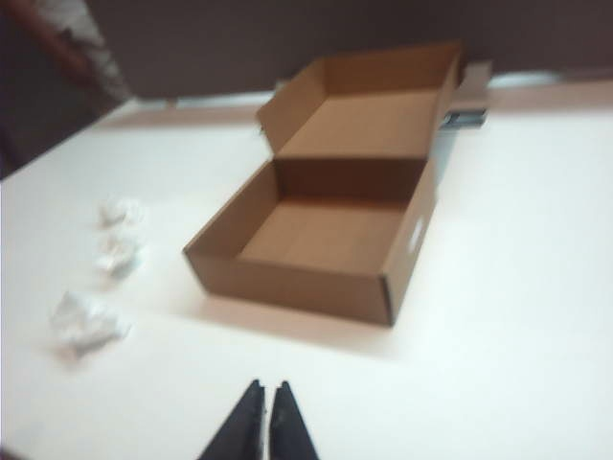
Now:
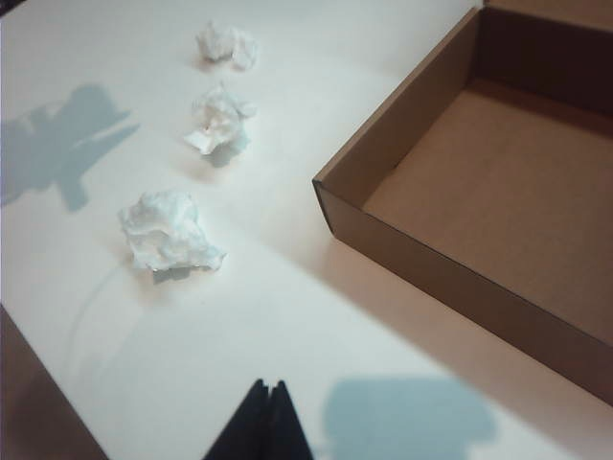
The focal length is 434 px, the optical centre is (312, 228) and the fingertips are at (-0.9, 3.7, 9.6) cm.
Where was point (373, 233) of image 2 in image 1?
[234, 274]
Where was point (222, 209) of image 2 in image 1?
[126, 302]
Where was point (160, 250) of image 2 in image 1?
[80, 327]
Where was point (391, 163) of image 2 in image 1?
[238, 246]
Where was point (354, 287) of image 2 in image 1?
[225, 315]
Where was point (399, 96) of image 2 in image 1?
[233, 201]
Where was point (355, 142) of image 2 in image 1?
[209, 225]
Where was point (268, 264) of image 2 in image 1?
[163, 323]
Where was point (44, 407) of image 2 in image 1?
out of view
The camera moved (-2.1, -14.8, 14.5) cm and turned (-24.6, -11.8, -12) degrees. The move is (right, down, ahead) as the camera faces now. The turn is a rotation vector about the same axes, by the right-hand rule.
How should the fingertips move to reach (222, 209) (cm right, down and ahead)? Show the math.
In image 1: (126, 302)
Lens distortion: small
Without the rotation = (126, 302) rotated by (24.6, 11.8, 12) degrees = (229, 84)
Shift in y = 84 - 209 = -125 px
Pixels from centre = 84 - 228 = -144 px
Depth = (focal length * move down - pixels from centre * move ahead) / shift = (434 * (-14.8) - (-144) * 14.5) / (-125) = (-6423.2 - (-2088)) / (-125) = -4335.2 / (-125) = 34.7 cm
Right of the camera = (x - centre x) * depth / focal length = (222 - 312) * 34.7 / 434 = -7.2 cm
Down from the camera = (y - centre y) * depth / focal length = (209 - 228) * 34.7 / 434 = -1.5 cm
From the fingertips = (right, down, depth) - fingertips = (-7.2, -1.5, 34.7) - (-0.9, 3.7, 9.6) = (-6.3, -5.2, 25.1) cm
Between the fingers? no
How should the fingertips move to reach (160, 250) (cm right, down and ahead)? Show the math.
In image 1: (80, 327)
Lens distortion: small
Without the rotation = (80, 327) rotated by (24.6, 11.8, 12) degrees = (187, 100)
Shift in y = 100 - 250 = -150 px
Pixels from centre = 100 - 228 = -128 px
Depth = (focal length * move down - pixels from centre * move ahead) / shift = (434 * (-14.8) - (-128) * 14.5) / (-150) = (-6423.2 - (-1856)) / (-150) = -4567.2 / (-150) = 30.4 cm
Right of the camera = (x - centre x) * depth / focal length = (160 - 312) * 30.4 / 434 = -10.6 cm
Down from the camera = (y - centre y) * depth / focal length = (250 - 228) * 30.4 / 434 = 1.5 cm
From the fingertips = (right, down, depth) - fingertips = (-10.6, 1.5, 30.4) - (-0.9, 3.7, 9.6) = (-9.7, -2.2, 20.8) cm
Between the fingers? no
